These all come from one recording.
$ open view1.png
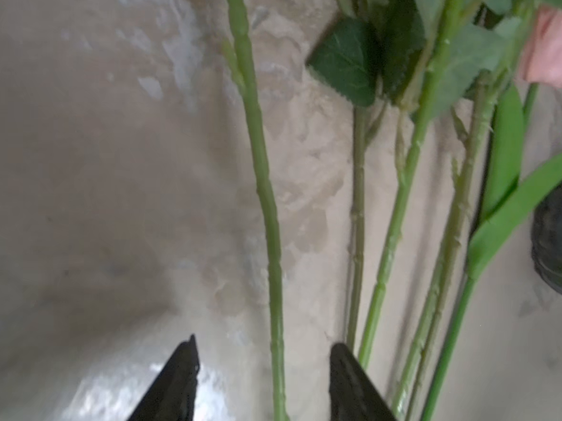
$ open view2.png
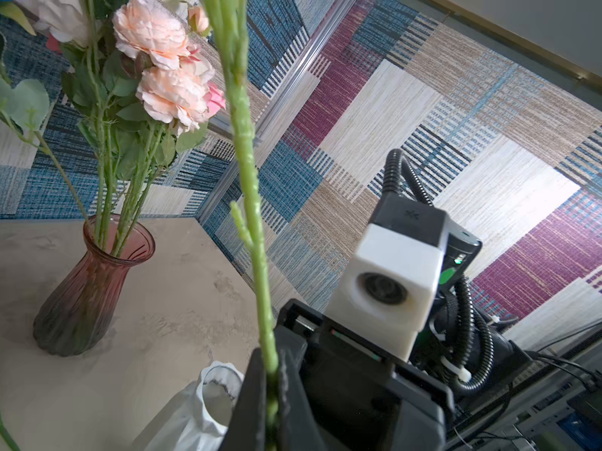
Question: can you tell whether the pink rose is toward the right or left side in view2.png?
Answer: left

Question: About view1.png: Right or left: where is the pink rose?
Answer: right

